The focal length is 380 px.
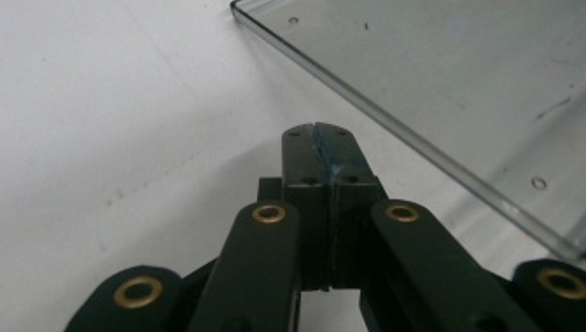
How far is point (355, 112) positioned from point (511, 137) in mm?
59

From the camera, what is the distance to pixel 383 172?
12.2 centimetres

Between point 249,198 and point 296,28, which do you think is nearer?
point 249,198

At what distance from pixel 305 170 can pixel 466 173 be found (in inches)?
2.68

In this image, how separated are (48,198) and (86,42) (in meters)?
0.052

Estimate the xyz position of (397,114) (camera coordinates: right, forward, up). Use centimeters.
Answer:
(3.6, 13.2, 1.8)

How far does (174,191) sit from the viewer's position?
0.352 feet

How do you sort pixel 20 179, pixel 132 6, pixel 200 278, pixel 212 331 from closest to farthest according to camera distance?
pixel 212 331 < pixel 200 278 < pixel 20 179 < pixel 132 6

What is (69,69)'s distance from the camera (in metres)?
0.116

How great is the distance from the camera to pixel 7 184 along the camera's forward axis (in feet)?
0.328

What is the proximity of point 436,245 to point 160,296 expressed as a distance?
1.89 inches

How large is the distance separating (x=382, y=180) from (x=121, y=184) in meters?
0.077

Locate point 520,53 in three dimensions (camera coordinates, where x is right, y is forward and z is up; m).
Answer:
(0.092, 0.154, 0.046)

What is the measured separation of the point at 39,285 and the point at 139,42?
7.8 centimetres

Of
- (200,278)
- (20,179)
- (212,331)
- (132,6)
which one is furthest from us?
(132,6)

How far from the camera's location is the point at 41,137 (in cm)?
10.7

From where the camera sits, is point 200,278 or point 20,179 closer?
point 200,278

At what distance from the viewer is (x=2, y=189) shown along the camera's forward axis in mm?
99

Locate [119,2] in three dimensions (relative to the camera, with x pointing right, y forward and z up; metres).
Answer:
(-0.058, 0.130, 0.055)

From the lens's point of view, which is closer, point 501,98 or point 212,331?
point 212,331

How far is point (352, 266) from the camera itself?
0.085 m

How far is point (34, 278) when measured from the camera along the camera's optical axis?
9.2 cm

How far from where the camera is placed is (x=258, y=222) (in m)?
0.074
